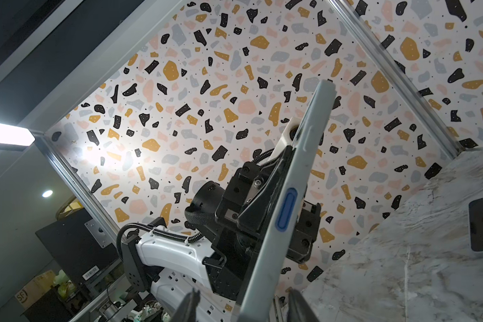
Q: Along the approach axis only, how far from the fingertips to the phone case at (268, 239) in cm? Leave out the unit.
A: 1.7
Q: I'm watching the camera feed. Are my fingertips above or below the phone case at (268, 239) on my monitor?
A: below
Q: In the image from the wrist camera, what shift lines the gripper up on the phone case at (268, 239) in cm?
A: 1.3 right, then 1.7 up
